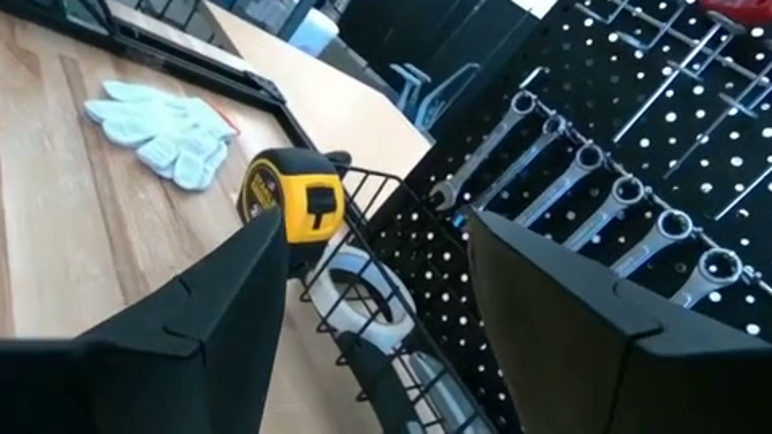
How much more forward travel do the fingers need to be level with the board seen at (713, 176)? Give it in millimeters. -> Approximately 217 mm
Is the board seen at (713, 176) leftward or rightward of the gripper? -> Right
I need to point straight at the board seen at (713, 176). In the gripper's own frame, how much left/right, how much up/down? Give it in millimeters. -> 240 mm to the right, 82 mm down
